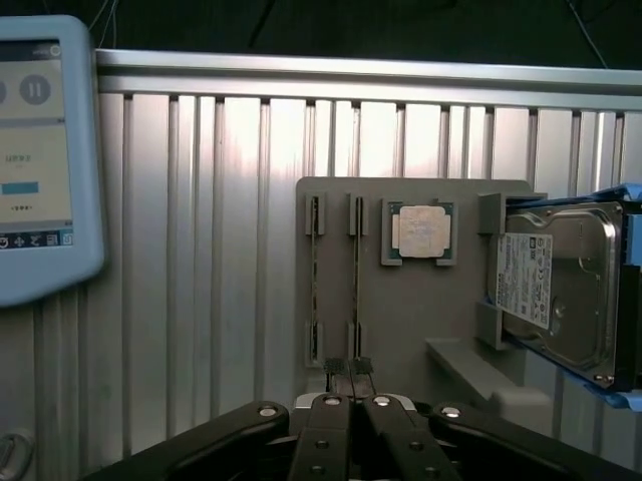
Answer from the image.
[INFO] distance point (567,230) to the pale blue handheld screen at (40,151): 38.3 centimeters
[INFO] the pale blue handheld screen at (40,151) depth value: 30.9 centimeters
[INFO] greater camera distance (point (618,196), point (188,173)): point (188,173)
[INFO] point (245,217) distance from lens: 34.7 centimeters
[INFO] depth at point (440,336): 34.9 centimeters
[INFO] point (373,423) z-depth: 9.6 centimeters
